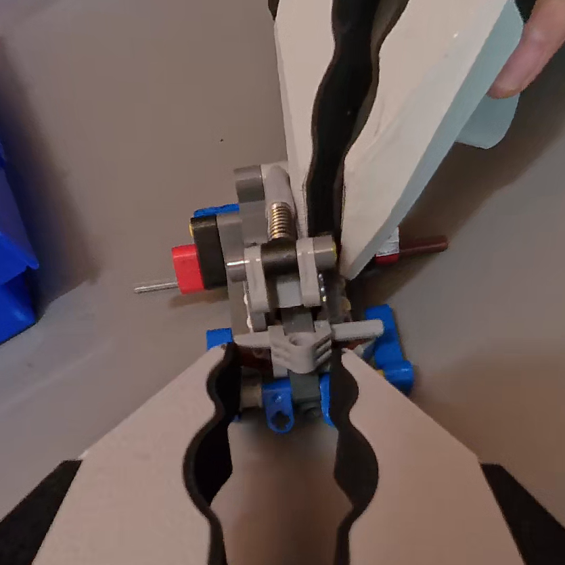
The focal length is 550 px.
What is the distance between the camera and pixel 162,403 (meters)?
Around 0.108 meters.
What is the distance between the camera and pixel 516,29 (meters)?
Around 0.132 meters.
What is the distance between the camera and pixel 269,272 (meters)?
Around 0.130 meters.
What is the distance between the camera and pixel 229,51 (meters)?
Around 0.286 meters.
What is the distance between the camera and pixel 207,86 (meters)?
Around 0.274 meters.
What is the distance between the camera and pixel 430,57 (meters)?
Around 0.131 meters.
